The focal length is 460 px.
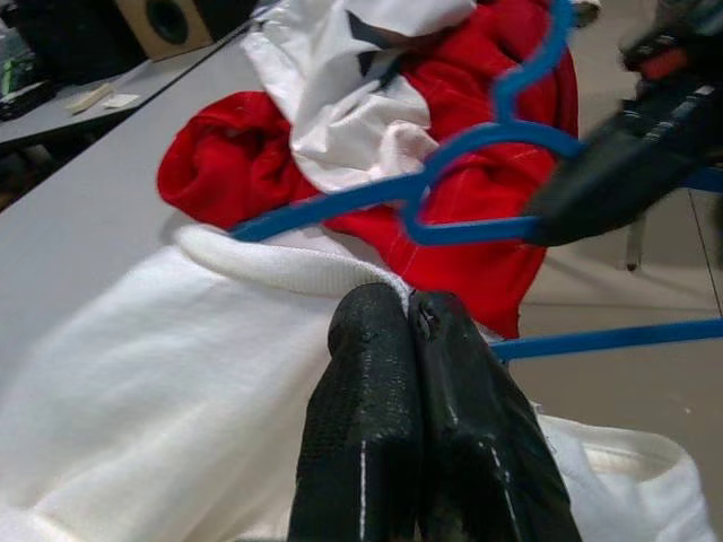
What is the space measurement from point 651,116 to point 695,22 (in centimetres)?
3.4

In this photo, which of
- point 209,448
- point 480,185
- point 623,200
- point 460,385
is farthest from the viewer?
point 480,185

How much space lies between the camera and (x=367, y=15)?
1.108 feet

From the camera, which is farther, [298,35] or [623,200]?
[298,35]

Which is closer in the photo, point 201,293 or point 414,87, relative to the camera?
point 201,293

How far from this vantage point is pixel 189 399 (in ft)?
0.360

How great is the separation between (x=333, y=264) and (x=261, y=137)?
0.329 meters

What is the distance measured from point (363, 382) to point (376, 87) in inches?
13.00

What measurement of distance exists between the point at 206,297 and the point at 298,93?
0.298m

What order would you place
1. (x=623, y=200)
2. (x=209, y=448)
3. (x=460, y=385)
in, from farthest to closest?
1. (x=623, y=200)
2. (x=209, y=448)
3. (x=460, y=385)

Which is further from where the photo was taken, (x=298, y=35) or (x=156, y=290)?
(x=298, y=35)

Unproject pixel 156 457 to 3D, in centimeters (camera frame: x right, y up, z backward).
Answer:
(-5.0, -4.3, -11.0)

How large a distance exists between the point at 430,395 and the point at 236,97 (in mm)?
388

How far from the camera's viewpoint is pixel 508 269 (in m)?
0.256

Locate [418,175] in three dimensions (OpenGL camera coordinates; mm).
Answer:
(19, 36, -159)

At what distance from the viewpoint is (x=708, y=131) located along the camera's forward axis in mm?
144

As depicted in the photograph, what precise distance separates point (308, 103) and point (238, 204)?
101mm

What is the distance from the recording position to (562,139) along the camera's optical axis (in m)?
0.159

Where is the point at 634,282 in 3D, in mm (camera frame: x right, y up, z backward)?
(599, -6, -997)

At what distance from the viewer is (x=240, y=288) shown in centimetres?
11.0

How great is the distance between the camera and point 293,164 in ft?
1.219

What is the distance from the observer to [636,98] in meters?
0.163

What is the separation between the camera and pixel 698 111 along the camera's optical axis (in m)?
0.144
